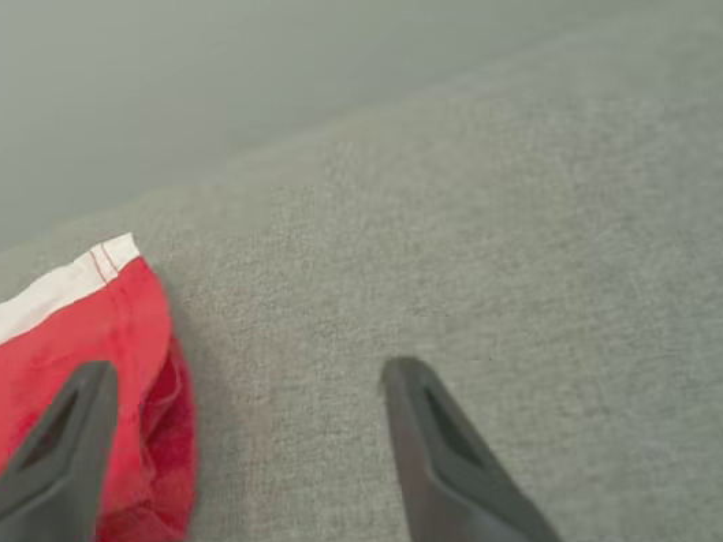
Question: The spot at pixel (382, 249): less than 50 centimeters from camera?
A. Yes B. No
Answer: A

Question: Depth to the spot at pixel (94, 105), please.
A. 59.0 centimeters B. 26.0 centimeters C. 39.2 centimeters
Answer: A

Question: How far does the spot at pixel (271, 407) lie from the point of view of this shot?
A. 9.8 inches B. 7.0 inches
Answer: B

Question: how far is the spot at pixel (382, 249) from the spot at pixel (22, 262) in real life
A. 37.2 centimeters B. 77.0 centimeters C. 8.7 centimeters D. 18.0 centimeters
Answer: D

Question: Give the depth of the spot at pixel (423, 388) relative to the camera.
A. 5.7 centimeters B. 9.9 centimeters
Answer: B

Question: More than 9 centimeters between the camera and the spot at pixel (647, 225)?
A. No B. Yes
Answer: B

